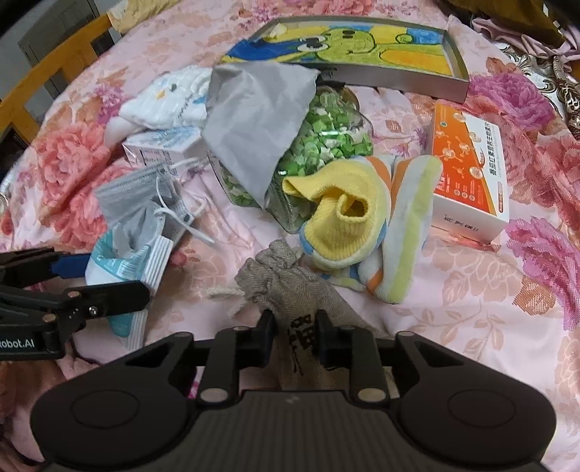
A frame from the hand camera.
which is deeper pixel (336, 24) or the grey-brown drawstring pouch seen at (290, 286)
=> Pixel (336, 24)
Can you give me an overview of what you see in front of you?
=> A loose pile of soft items, pieces of grey fabric, boxes and a shiny green object lies on a flower-patterned fabric. A shallow rectangular tray sits at the far side, and black gripper parts show along the near and left edges.
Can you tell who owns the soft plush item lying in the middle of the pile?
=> No, I can't tell.
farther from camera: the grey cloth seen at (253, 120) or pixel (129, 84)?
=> Pixel (129, 84)
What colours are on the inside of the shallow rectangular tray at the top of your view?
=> Yellow and blue
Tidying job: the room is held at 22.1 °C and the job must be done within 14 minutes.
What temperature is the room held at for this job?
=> The room is held at 22.1 °C.
